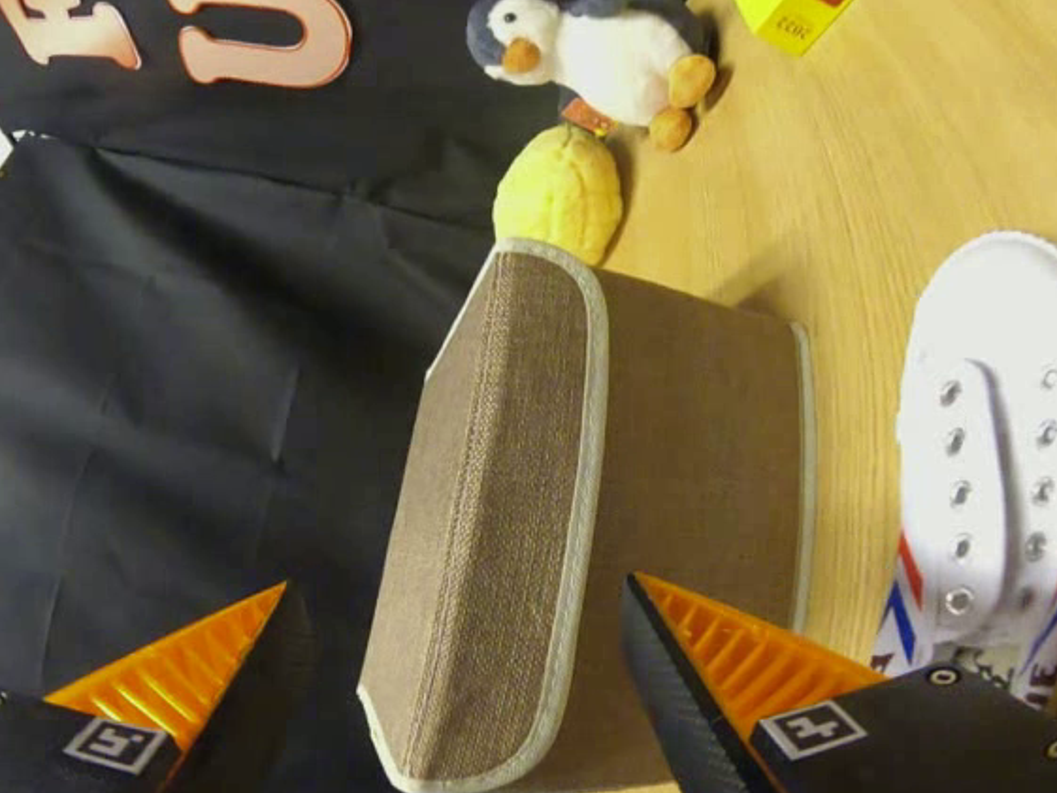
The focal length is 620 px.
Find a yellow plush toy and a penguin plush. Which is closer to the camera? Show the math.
Yellow plush toy: at (560, 194), depth ≈ 57.4 cm
Penguin plush: at (592, 53), depth ≈ 46.3 cm
Compare the depths: 46.3 < 57.4
Answer: penguin plush
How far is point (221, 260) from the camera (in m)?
1.142
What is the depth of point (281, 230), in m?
1.162
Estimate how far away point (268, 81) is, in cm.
93.1
